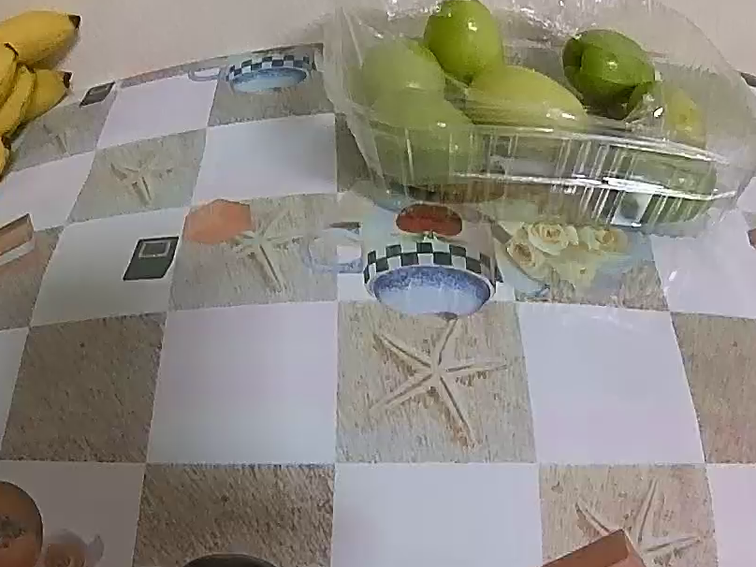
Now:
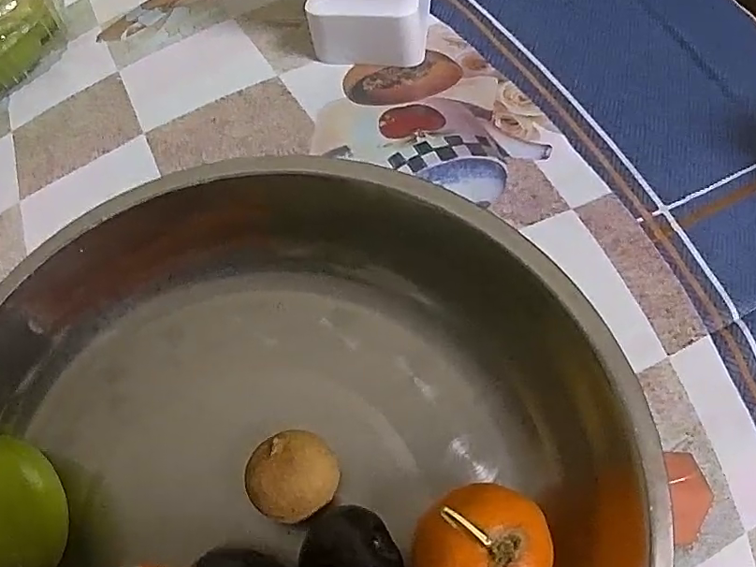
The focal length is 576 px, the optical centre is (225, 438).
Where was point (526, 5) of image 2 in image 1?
out of view
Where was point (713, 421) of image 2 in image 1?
out of view
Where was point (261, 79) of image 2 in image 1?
out of view
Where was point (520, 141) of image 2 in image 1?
out of view
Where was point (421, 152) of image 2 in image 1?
out of view
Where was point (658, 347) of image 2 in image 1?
out of view
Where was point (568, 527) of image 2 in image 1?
out of view
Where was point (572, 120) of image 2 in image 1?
out of view
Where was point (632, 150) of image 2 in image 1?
out of view
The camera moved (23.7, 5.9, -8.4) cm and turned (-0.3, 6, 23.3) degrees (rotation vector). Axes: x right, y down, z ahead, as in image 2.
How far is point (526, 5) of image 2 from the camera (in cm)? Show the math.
Match in image 1: out of view, so can't triangulate
Estimated depth ≈ 19.2 cm
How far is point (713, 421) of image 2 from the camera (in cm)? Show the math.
Match in image 1: out of view, so can't triangulate
Estimated depth ≈ 13.2 cm
